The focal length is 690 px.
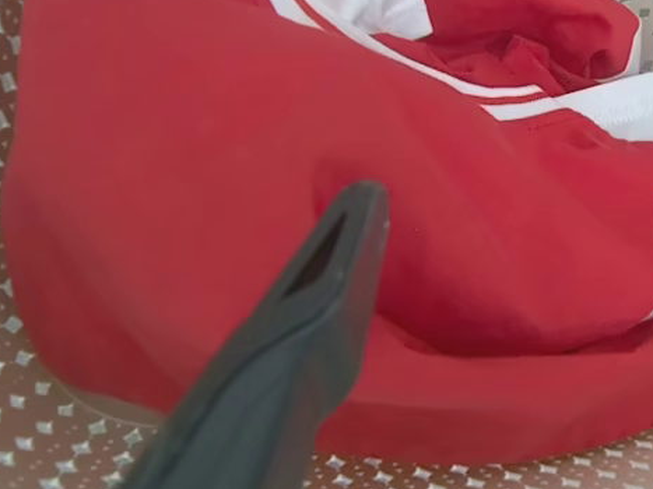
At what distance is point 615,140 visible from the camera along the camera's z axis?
0.761 feet

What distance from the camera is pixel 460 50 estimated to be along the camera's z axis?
27.2 centimetres

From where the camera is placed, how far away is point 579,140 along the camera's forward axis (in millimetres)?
226

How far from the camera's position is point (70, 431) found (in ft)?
0.648

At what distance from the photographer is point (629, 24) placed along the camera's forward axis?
0.258 meters

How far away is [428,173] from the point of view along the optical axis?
193 mm

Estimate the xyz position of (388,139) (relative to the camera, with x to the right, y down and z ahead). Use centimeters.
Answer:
(1.7, -3.0, 19.2)

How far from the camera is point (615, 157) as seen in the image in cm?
22.4

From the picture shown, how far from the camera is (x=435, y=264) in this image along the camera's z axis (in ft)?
0.633

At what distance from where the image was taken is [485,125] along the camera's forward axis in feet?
0.681

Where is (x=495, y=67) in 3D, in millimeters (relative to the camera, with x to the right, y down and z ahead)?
(68, -73, 268)
